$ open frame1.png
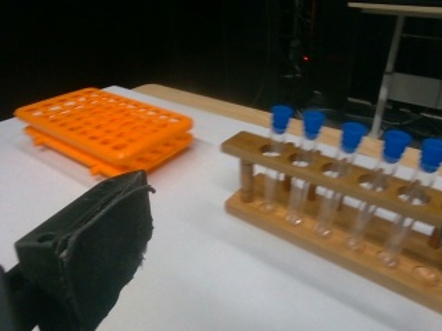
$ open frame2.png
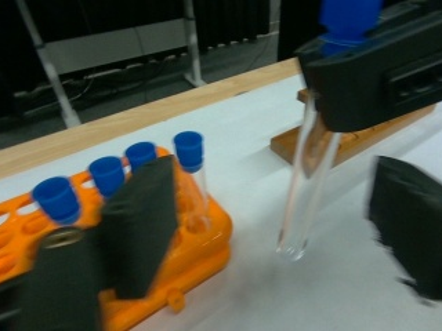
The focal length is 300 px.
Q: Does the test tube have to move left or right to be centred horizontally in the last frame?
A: Left
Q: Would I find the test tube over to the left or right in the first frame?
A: Right
